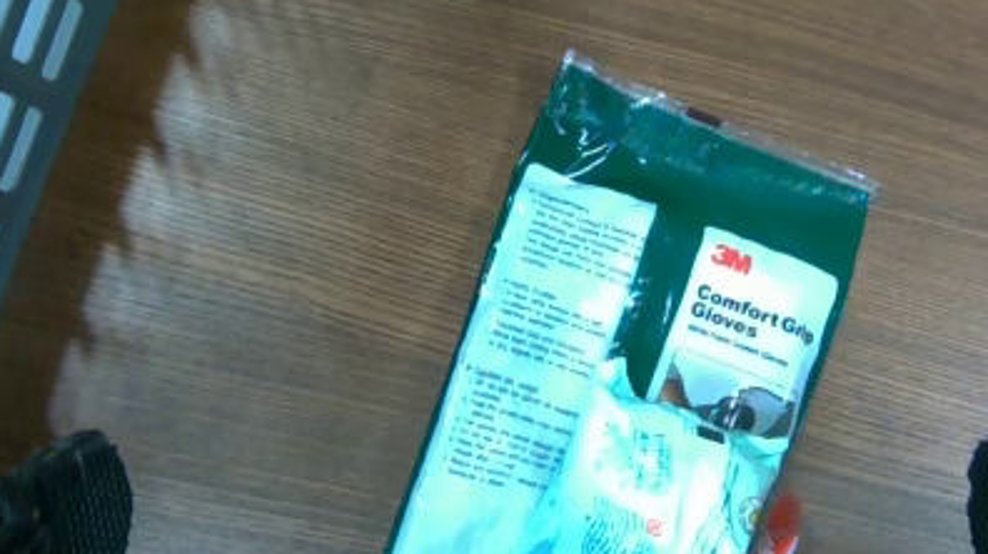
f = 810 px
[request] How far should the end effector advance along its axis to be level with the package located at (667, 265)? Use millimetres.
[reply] 186 mm.
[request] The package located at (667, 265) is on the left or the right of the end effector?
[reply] Right.
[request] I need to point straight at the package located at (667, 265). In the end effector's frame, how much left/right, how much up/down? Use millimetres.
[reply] Right: 43 mm, down: 85 mm.
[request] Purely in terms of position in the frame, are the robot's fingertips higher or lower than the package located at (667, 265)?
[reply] Lower.
